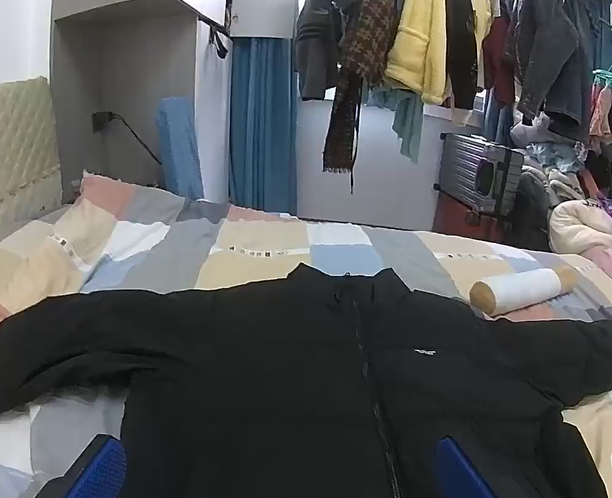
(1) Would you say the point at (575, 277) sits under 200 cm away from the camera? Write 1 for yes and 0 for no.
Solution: 1
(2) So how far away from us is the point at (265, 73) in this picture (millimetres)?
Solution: It's about 2093 mm away.
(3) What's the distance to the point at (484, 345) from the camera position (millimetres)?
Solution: 549 mm, roughly.
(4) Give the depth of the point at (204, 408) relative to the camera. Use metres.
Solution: Close to 0.388 m.
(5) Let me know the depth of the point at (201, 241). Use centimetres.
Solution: About 90.3 cm.
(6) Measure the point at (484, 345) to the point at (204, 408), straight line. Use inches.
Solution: I get 17.4 in.
